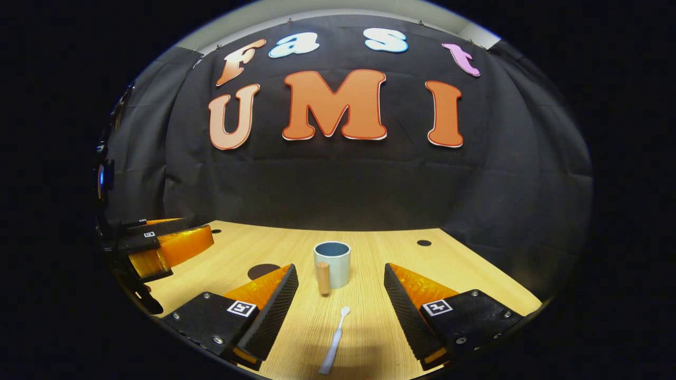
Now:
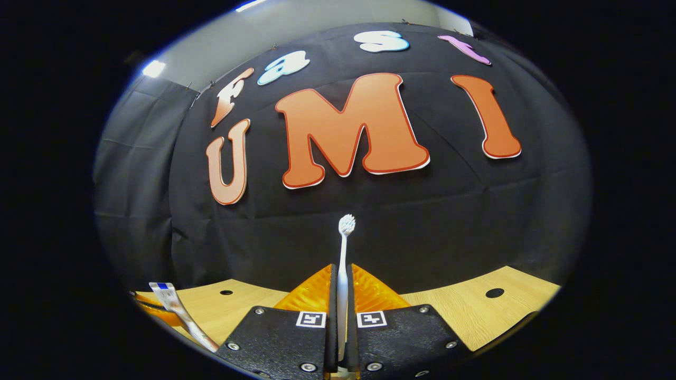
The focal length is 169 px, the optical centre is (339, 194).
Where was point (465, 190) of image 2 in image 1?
[406, 159]
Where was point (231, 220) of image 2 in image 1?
[227, 163]
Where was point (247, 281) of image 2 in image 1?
[232, 219]
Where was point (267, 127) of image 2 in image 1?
[274, 93]
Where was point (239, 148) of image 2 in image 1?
[246, 106]
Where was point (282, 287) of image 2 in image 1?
[263, 221]
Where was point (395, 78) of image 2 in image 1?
[380, 76]
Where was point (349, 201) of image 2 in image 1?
[328, 153]
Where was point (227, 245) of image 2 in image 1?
[219, 186]
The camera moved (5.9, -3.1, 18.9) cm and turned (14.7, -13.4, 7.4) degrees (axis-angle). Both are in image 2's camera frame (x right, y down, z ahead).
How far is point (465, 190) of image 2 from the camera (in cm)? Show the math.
Same point in image 1: (406, 159)
Lens distortion: too large to triangulate
Estimated depth ≈ 30.7 cm
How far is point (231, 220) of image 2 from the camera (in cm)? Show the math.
Same point in image 1: (227, 163)
Lens distortion: too large to triangulate
Estimated depth ≈ 50.0 cm
